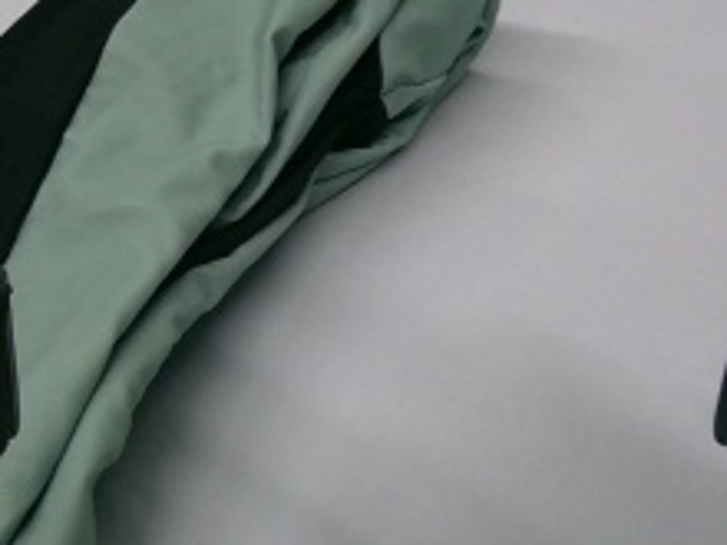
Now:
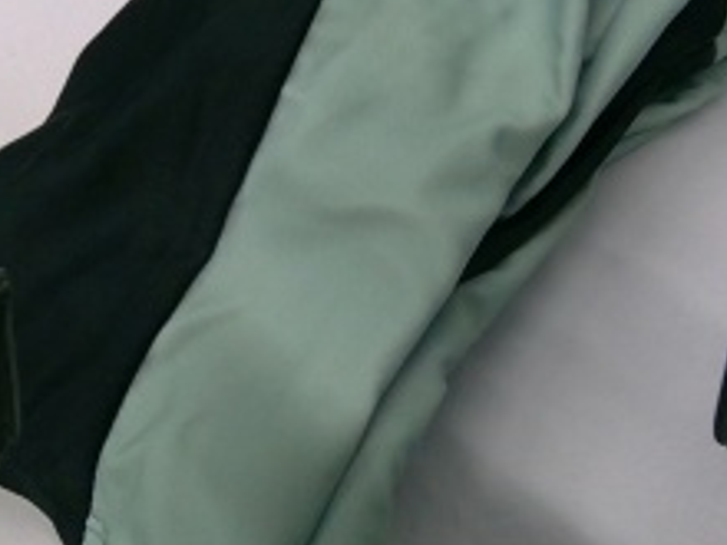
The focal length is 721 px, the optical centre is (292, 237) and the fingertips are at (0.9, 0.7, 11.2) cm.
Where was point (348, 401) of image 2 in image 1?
[95, 339]
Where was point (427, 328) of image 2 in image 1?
[159, 287]
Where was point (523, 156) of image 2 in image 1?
[236, 172]
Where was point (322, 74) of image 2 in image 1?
[94, 122]
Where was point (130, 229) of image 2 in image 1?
out of view
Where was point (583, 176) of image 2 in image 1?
[293, 194]
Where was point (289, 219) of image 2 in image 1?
[63, 224]
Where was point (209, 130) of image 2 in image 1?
[7, 166]
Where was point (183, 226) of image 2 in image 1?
out of view
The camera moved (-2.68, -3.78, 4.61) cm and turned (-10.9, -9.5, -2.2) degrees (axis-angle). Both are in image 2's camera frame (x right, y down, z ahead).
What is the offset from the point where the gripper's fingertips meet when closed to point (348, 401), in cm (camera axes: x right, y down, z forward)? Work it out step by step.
In image 1: (95, 339)
Lens distortion: small
Without the rotation = (95, 339) rotated by (10.9, 9.5, 2.2) degrees = (219, 195)
Parallax in y = 195 − 401 = -206 px
Pixels from centre = 195 − 237 = -42 px
Depth = (focal length × move down − pixels from centre × move ahead) ÷ parallax = (721 × (-3.78) − (-42) × 4.61) ÷ (-206) = (-2725.38 − (-193.62)) ÷ (-206) = -2531.76 ÷ (-206) = 12.3 cm
Right of the camera = (x − centre x) × depth ÷ focal length = (348 − 292) × 12.3 ÷ 721 = 1.0 cm
Down from the camera = (y − centre y) × depth ÷ focal length = (401 − 237) × 12.3 ÷ 721 = 2.8 cm
Offset = (right, down, depth) − fingertips = (1.0, 2.8, 12.3) − (0.9, 0.7, 11.2) = (0.1, 2.1, 1.1) cm
Between the fingers? no
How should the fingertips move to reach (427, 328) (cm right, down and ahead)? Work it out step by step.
In image 1: (159, 287)
Lens distortion: small
Without the rotation = (159, 287) rotated by (10.9, 9.5, 2.2) degrees = (281, 147)
Parallax in y = 147 − 328 = -181 px
Pixels from centre = 147 − 237 = -90 px
Depth = (focal length × move down − pixels from centre × move ahead) ÷ parallax = (721 × (-3.78) − (-90) × 4.61) ÷ (-181) = (-2725.38 − (-414.9)) ÷ (-181) = -2310.48 ÷ (-181) = 12.8 cm
Right of the camera = (x − centre x) × depth ÷ focal length = (427 − 292) × 12.8 ÷ 721 = 2.4 cm
Down from the camera = (y − centre y) × depth ÷ focal length = (328 − 237) × 12.8 ÷ 721 = 1.6 cm
Offset = (right, down, depth) − fingertips = (2.4, 1.6, 12.8) − (0.9, 0.7, 11.2) = (1.5, 0.9, 1.6) cm
Between the fingers? maybe
